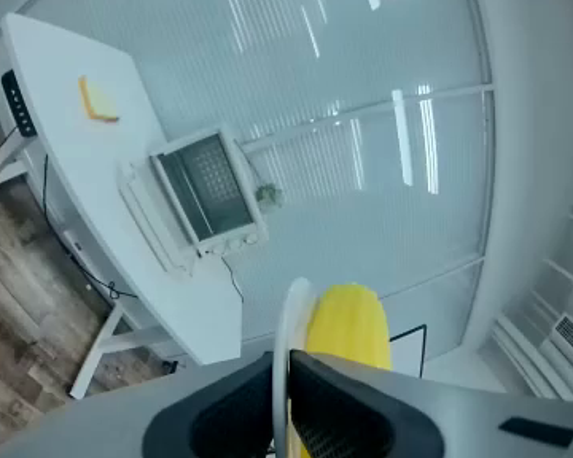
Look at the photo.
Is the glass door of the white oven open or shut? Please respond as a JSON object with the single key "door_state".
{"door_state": "shut"}
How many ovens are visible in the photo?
There is one oven visible.
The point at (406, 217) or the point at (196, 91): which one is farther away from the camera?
From the camera's viewpoint, the farther of the point at (406, 217) and the point at (196, 91) is the point at (406, 217).
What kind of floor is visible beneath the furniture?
Wood-look flooring
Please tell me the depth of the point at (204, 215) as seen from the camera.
The estimated depth of the point at (204, 215) from the camera is 0.801 metres.
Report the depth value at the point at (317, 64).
The distance from the camera to the point at (317, 64) is 0.851 metres.
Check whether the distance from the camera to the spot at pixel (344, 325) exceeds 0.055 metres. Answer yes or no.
Yes
